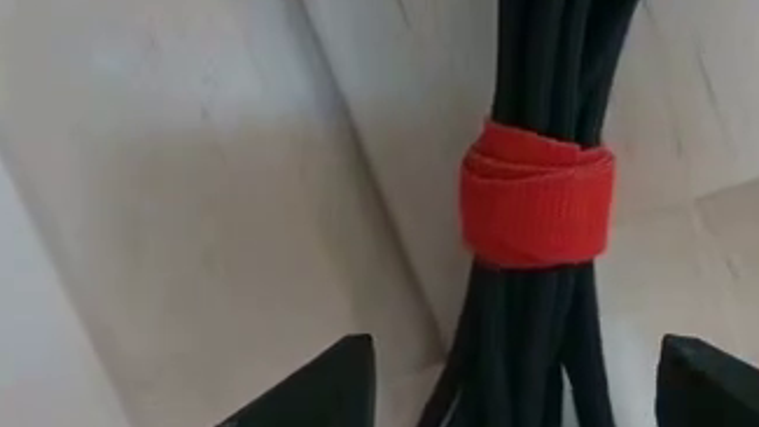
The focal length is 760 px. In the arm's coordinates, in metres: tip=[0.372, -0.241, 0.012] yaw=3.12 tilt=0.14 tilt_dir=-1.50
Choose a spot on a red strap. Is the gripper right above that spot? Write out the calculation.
Red strap: at (538, 180)
Going straight down, the gripper lands at: (531, 370)
Error right in the image ≈ -0.001 m
Error up in the image ≈ 0.028 m
Image right, in the arm's axes = (cos(yaw), sin(yaw)) = (cos(3.12), sin(3.12)) = (-1.000, 0.022)
Image up, in the arm's axes = (-sin(yaw), cos(yaw)) = (-0.022, -1.000)
Move = error right · image right + error up · image up = -0.001 · (-1.000, 0.022) + 0.028 · (-0.022, -1.000) = (0.000, -0.028) m
New position = tip + move = (0.372, -0.241) + (0.000, -0.028) = (0.372, -0.269) m
Distance to move = √(0.000² + (-0.028)²) = 0.028 m
Lined up (within 0.02 m)? 0.028 ≥ 0.02, so no
